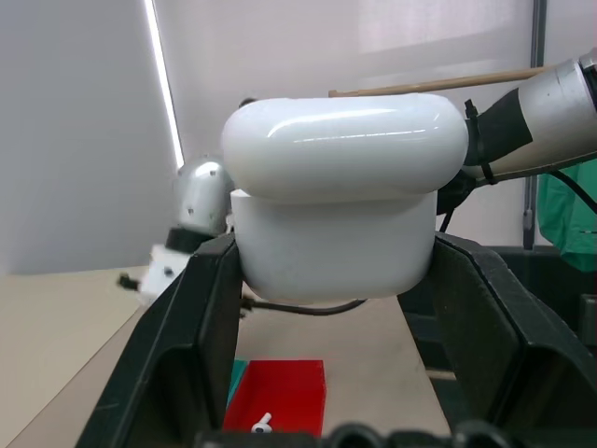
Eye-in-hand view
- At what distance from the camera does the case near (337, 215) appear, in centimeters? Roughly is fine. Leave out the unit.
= 8
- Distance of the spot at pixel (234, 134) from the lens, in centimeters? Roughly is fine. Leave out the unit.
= 7
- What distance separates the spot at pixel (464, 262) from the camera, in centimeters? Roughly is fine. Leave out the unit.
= 8
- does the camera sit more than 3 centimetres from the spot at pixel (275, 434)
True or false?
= true
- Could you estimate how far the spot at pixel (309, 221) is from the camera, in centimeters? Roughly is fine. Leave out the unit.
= 8
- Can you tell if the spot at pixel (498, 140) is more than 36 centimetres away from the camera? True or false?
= false
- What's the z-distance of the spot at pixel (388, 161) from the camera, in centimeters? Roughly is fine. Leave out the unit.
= 7
